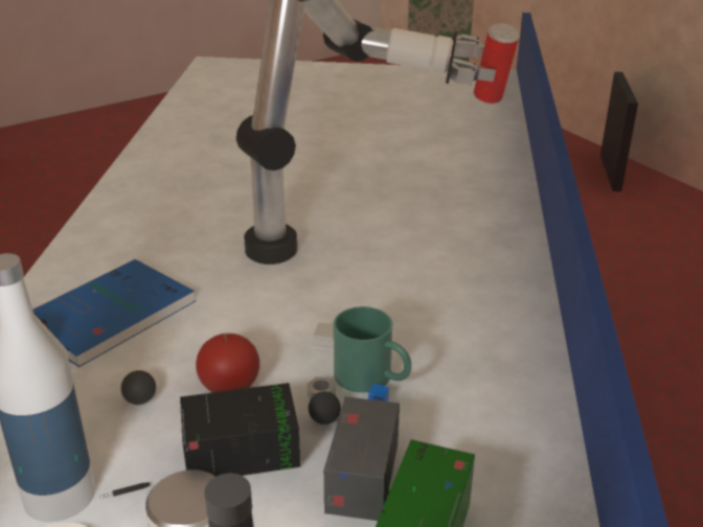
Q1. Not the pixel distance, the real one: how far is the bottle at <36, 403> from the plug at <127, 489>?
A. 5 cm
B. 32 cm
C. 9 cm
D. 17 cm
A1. D

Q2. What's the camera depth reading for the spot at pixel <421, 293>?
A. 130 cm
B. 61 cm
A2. A

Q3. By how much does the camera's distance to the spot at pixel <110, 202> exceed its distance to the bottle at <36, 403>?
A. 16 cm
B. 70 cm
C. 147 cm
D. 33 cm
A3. B

